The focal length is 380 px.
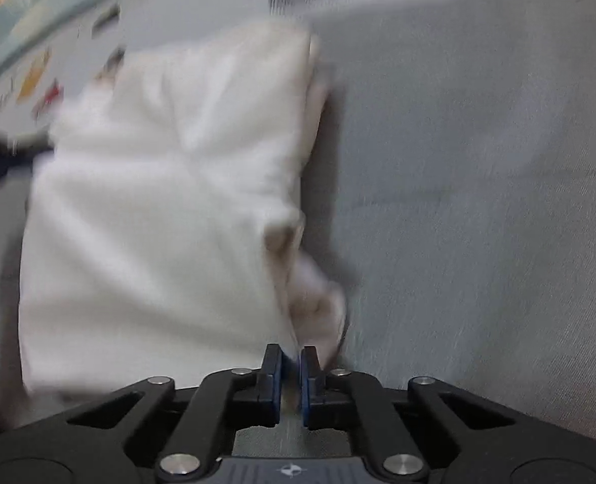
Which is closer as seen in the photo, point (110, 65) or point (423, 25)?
point (423, 25)

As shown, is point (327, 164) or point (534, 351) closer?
point (534, 351)

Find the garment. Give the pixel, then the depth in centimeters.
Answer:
(155,209), 16.3 centimeters

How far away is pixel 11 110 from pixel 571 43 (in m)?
0.736

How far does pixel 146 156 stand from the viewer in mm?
181

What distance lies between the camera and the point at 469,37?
0.793ft

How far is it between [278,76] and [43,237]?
154 millimetres

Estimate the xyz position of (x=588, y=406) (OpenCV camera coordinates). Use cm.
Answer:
(15.1, 8.2, 13.8)

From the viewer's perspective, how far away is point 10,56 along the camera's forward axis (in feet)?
1.921

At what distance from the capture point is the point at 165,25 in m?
0.377

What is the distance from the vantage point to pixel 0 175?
22.0 centimetres

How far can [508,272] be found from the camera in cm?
17.8

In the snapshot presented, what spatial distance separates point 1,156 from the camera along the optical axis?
0.707 ft

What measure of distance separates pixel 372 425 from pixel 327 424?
21mm

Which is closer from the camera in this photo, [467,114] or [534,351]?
[534,351]

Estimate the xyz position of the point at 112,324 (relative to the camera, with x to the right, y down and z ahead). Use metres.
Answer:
(-0.086, 0.038, 0.158)

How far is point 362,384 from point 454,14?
0.304 meters

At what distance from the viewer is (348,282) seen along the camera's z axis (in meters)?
0.203
